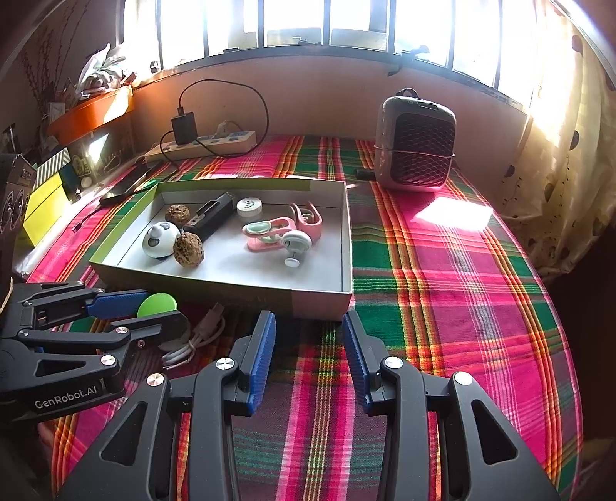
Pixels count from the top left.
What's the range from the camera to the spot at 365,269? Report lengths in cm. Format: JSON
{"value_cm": 20.4}
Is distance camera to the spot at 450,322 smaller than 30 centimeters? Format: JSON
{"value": true}
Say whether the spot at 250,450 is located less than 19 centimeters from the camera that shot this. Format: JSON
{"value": true}
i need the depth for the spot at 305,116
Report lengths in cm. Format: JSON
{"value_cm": 46.3}
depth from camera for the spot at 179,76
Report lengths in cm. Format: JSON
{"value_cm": 38.9}
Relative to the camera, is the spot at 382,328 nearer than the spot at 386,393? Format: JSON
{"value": false}
